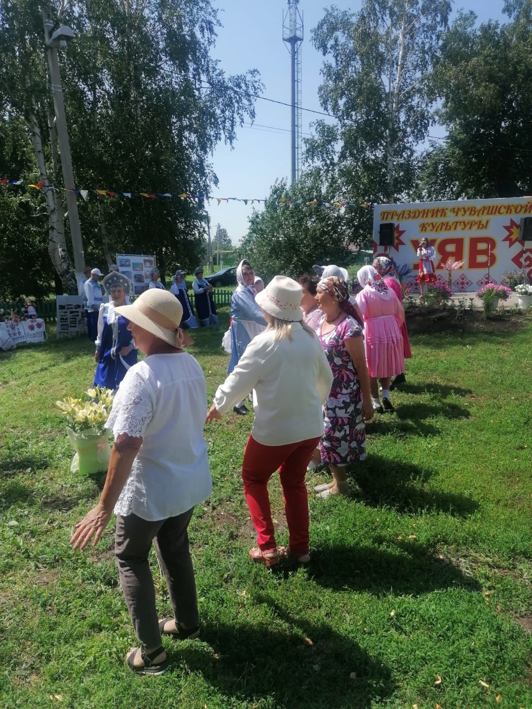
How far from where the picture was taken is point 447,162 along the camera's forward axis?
89.7 feet

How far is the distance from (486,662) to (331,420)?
193 cm

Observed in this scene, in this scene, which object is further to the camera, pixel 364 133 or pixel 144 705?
pixel 364 133

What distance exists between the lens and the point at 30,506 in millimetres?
4336

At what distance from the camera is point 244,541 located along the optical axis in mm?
3678

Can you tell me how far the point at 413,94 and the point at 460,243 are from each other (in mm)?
10627

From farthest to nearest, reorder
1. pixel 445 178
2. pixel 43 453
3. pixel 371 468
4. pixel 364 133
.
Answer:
1. pixel 445 178
2. pixel 364 133
3. pixel 43 453
4. pixel 371 468

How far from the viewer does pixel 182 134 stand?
17828 millimetres

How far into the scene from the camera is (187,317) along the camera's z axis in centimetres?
1421

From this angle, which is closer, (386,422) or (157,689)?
(157,689)

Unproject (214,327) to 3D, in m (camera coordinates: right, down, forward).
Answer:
(-1.45, -0.76, 14.01)

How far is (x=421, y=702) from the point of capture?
7.53ft

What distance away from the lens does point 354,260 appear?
22656 millimetres

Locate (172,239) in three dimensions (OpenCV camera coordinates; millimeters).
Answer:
(-3457, -4278, 18375)

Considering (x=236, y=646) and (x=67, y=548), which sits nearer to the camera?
(x=236, y=646)

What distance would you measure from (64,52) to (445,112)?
17.2 metres

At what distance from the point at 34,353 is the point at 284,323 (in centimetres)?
1048

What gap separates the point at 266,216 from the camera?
68.8 ft

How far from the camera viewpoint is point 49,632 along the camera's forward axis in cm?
282

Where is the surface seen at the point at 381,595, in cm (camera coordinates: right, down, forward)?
(70, 145, 299)

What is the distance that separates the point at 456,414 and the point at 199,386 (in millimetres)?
4377

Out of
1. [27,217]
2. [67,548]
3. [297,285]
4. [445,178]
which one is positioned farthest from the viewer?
[445,178]

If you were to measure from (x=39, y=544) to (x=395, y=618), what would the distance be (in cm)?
260
